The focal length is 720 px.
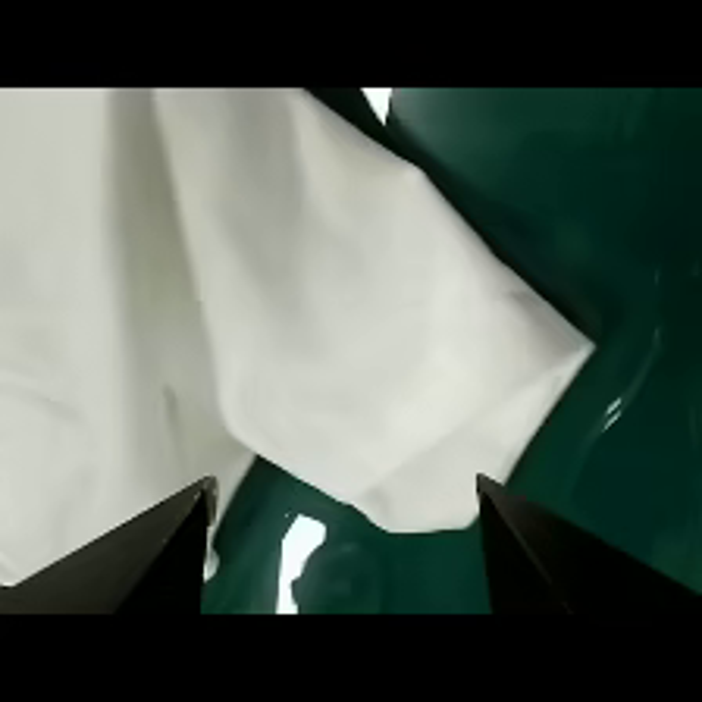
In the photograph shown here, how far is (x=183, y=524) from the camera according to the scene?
141 mm

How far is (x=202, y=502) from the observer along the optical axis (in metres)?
0.152

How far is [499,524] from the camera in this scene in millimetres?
150

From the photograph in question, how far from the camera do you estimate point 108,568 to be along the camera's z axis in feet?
0.385

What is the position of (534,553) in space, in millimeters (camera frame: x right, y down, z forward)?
(42, 30, 130)

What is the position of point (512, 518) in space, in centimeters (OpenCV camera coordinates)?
(4.1, 2.6, 14.3)

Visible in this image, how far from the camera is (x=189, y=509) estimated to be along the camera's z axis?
146mm

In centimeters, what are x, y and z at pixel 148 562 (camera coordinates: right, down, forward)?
(-2.7, 3.0, 12.4)

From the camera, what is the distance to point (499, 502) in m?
0.151

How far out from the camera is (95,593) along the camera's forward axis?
0.109 meters

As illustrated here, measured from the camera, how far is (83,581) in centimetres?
11.3

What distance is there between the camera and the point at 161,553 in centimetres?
13.0
